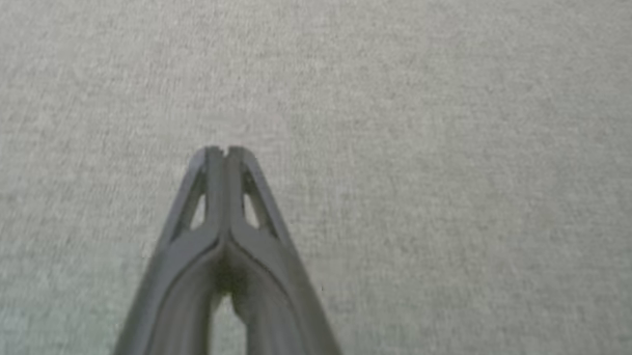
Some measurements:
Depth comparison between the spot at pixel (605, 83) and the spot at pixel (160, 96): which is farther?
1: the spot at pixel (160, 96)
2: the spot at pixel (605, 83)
2: the spot at pixel (605, 83)
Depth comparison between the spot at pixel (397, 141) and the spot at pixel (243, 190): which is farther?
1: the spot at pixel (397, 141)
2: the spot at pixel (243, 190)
1: the spot at pixel (397, 141)
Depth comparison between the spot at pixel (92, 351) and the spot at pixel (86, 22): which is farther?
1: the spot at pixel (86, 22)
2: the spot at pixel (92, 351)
1: the spot at pixel (86, 22)
